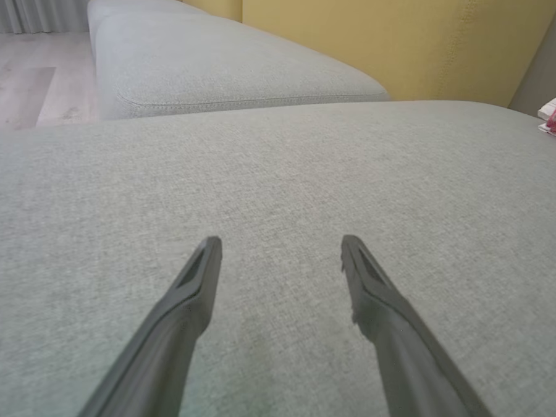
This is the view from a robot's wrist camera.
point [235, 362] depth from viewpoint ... 0.099 metres
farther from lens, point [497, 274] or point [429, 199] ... Point [429, 199]
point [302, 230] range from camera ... 0.154 metres
